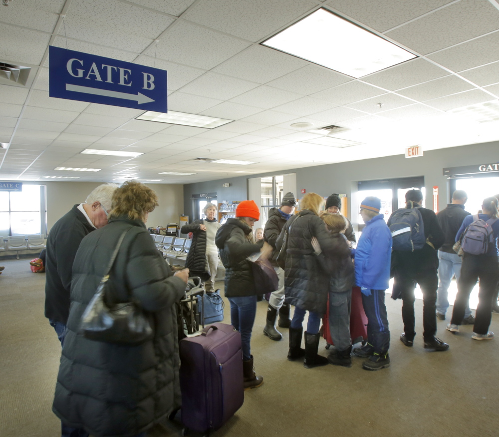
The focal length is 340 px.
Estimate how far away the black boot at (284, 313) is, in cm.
402.7
